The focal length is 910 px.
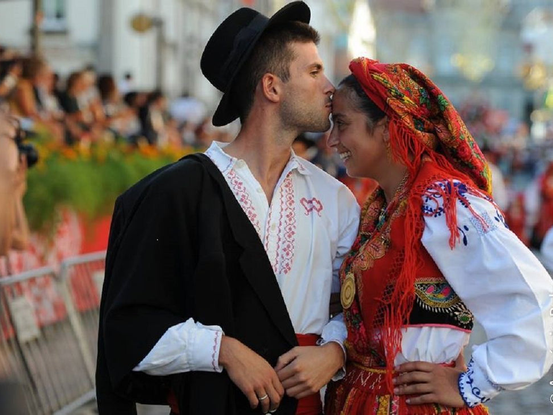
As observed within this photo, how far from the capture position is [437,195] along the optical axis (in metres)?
2.76

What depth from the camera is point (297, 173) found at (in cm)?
310

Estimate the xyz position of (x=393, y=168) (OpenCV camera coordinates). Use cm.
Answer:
(38, -13, 299)

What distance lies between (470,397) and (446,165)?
2.34 ft

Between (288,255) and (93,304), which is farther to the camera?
(93,304)

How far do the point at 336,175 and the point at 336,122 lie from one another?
26.5 feet

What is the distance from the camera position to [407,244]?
9.02ft

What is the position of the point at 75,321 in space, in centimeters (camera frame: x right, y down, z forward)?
(-130, 74, 589)

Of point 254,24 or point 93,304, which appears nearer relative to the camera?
point 254,24

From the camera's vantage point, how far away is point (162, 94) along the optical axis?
13.7 meters

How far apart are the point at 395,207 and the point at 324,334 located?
0.47 meters

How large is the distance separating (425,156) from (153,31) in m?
20.0

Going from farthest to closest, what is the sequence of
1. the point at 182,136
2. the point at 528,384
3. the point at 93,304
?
the point at 182,136
the point at 93,304
the point at 528,384

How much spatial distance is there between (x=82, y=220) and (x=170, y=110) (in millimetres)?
9884

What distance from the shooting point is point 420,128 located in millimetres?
2868

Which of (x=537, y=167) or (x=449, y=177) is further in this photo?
(x=537, y=167)

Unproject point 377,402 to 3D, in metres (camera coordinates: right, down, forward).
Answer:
(0.31, 0.61, 2.84)

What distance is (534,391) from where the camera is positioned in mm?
6765

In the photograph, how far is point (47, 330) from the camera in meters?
5.47

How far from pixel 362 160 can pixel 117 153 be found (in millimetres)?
6005

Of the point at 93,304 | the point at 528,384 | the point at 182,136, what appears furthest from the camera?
the point at 182,136

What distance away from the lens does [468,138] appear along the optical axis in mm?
2854

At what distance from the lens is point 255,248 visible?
2792 mm
